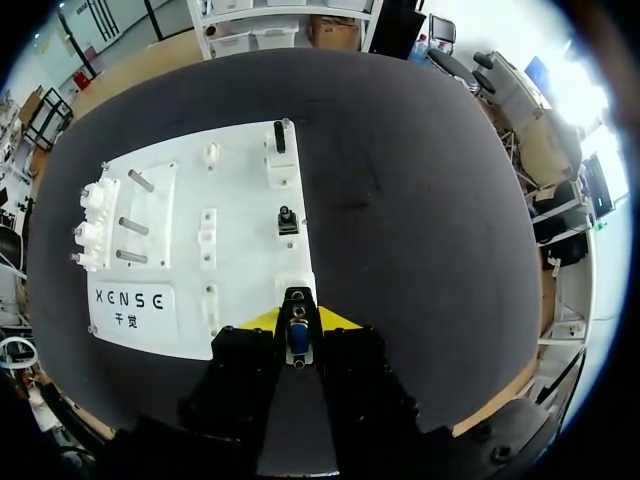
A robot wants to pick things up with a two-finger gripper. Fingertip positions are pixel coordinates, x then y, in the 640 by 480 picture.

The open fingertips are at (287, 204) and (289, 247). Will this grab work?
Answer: Yes

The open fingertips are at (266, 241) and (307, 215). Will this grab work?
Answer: Yes

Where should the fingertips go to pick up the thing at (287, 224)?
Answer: [[266, 226], [309, 224]]

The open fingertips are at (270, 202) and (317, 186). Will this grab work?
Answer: No

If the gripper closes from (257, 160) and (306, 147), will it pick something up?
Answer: Yes

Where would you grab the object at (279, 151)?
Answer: [[252, 152], [308, 143]]

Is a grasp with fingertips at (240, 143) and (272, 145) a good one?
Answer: No

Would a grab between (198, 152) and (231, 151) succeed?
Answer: Yes

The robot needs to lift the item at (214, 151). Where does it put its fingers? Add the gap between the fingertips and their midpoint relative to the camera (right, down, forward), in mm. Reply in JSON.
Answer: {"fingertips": [[199, 155], [228, 156]], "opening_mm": 36, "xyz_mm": [-104, -85, 205]}

